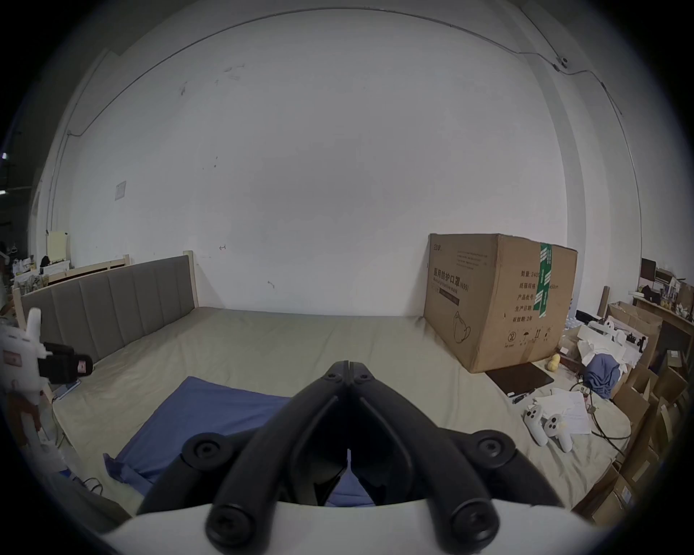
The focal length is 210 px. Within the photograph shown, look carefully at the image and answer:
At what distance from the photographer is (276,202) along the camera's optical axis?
42.52 inches

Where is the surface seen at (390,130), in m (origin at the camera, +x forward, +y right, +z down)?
(0.983, 0.257, -0.856)

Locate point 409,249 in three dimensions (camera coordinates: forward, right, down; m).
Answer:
(1.123, 0.354, -0.159)

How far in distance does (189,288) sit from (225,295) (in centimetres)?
26.2

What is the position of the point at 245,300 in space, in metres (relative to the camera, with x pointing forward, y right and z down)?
(1.190, -0.634, 0.144)

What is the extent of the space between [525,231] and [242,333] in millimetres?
1849

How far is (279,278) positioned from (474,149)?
4.818 ft

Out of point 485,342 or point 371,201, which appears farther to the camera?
point 371,201

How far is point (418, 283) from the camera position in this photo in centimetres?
115.9

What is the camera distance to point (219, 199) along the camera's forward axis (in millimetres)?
1071

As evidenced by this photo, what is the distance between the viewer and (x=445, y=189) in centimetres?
104.3

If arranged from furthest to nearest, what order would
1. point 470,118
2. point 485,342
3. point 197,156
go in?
point 197,156 → point 470,118 → point 485,342

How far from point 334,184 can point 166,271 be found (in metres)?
1.088

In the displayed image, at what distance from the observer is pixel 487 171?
0.998 meters

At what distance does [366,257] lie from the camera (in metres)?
1.134

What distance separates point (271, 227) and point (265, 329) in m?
0.571

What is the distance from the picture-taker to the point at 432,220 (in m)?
1.087

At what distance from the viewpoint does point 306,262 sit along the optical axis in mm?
1143

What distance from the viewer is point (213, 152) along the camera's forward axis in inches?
39.67

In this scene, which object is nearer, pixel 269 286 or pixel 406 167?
pixel 406 167

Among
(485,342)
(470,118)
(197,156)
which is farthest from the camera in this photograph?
(197,156)

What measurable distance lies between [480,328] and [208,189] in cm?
161.5
